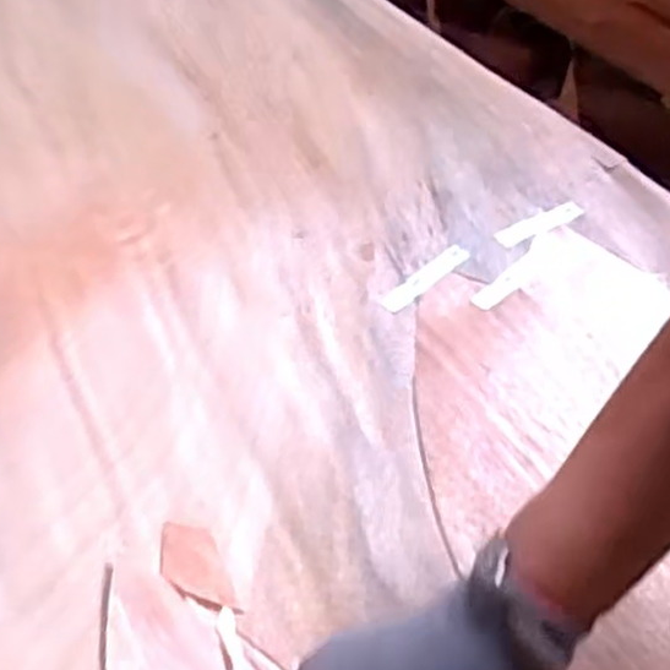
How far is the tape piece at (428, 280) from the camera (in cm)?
59.0
